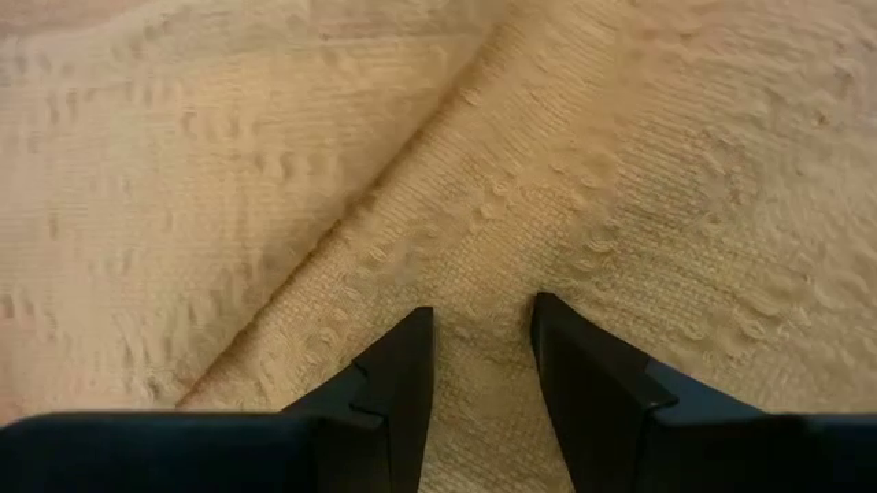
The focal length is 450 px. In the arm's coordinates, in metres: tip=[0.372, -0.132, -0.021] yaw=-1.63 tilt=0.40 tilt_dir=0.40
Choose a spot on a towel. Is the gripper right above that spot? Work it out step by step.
Towel: at (483, 322)
Spot straight below the gripper: (483, 327)
Offset right in the image ≈ 0.001 m
Offset up in the image ≈ 0.002 m
Image right, in the arm's axes = (cos(yaw), sin(yaw)) = (cos(-1.63), sin(-1.63)) = (-0.059, -0.998)
Image up, in the arm's axes = (-sin(yaw), cos(yaw)) = (0.998, -0.059)
Move = offset right · image right + offset up · image up = 0.001 · (-0.059, -0.998) + 0.002 · (0.998, -0.059) = (0.002, -0.001) m
Goal = tip + move = (0.372, -0.132) + (0.002, -0.001) = (0.374, -0.133) m
Length of the move = √(0.002² + (-0.001)²) = 0.002 m
Lined up (within 0.02 m)? 0.002 < 0.02, so yes
